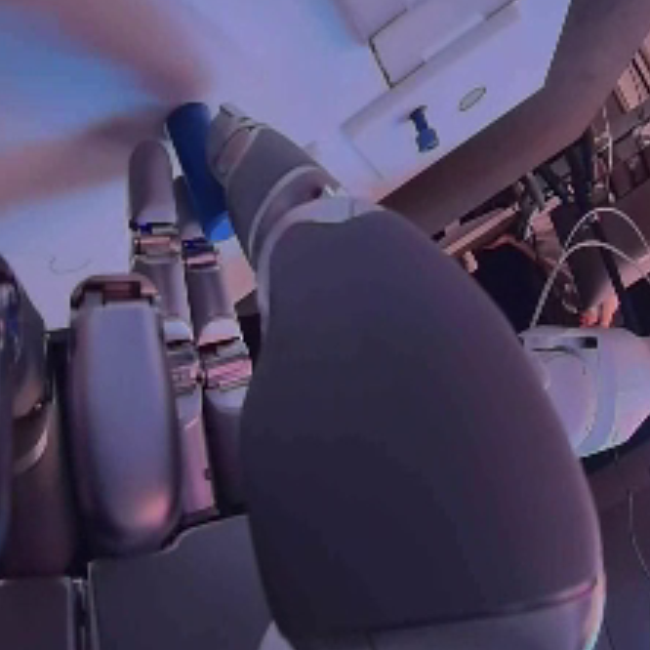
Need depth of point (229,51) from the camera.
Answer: 0.120m.
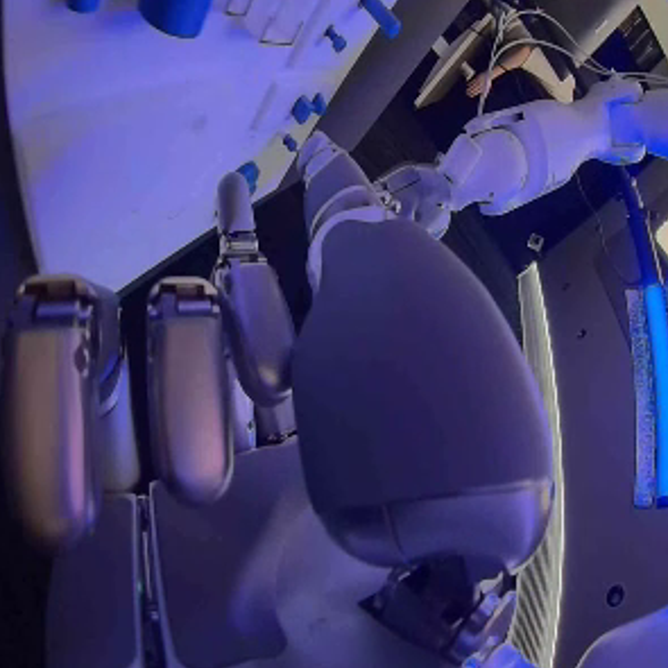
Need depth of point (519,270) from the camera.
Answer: 2.804m.
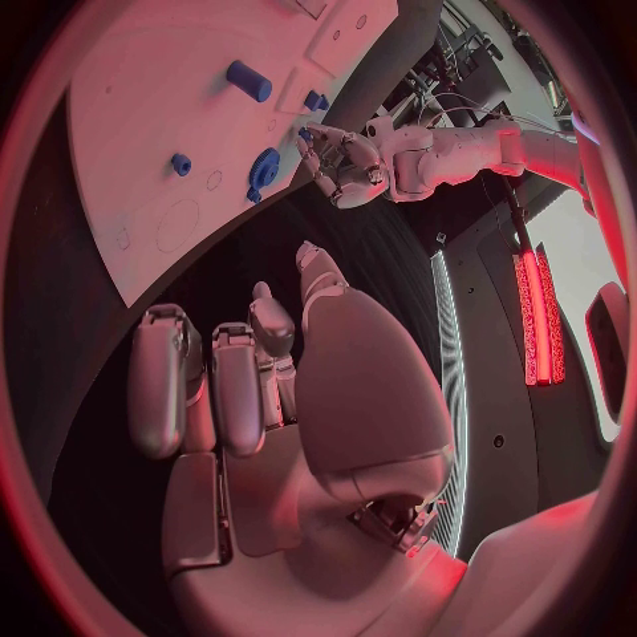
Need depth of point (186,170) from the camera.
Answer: 0.105m.
